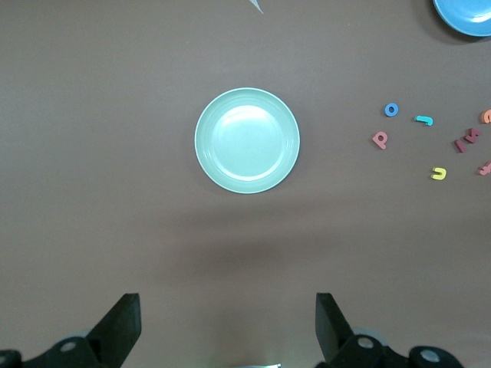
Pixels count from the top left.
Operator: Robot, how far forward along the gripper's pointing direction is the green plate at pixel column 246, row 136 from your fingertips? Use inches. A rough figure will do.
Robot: 17 in.
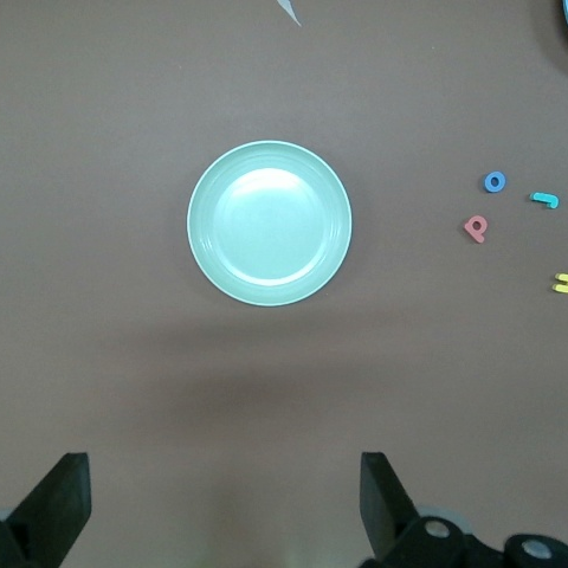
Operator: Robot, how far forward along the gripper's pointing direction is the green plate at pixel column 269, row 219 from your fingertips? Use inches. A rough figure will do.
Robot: 16 in.
